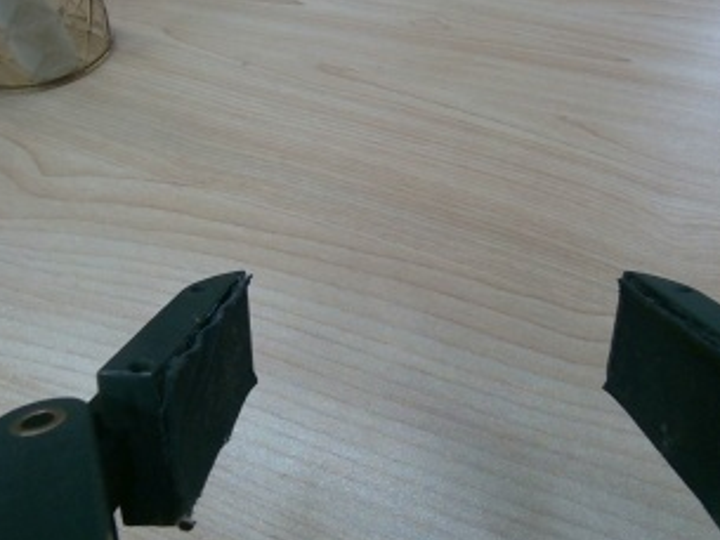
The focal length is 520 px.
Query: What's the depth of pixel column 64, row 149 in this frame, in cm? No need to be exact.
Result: approximately 22 centimeters
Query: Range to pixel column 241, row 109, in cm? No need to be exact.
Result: approximately 23 centimeters
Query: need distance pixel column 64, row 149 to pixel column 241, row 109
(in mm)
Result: approximately 75 millimeters
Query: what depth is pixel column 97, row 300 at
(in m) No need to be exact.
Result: approximately 0.17 meters
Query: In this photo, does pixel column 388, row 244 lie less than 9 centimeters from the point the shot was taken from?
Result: no
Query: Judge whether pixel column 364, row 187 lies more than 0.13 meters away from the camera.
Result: yes
